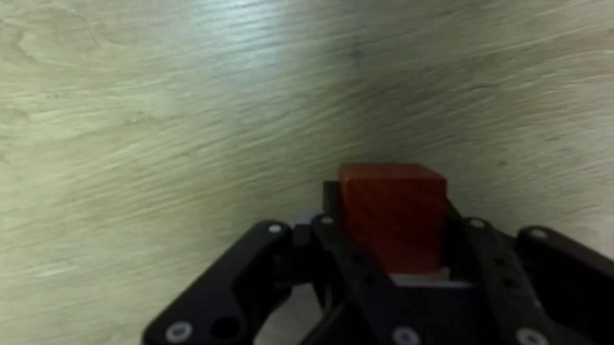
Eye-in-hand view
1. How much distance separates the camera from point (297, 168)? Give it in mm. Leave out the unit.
183
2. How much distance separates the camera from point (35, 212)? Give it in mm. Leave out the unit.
177
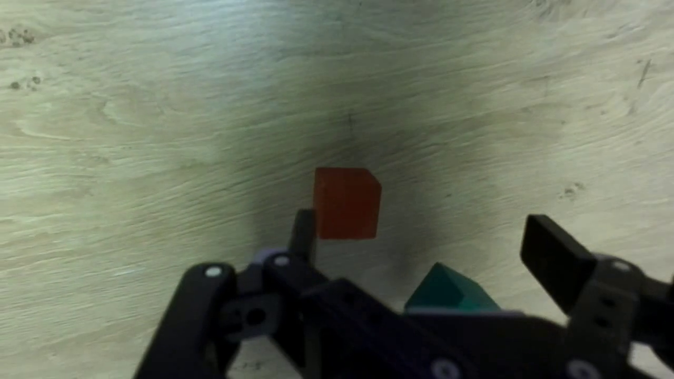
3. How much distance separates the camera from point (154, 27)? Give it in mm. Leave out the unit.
229
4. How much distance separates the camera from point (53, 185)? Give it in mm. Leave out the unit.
244
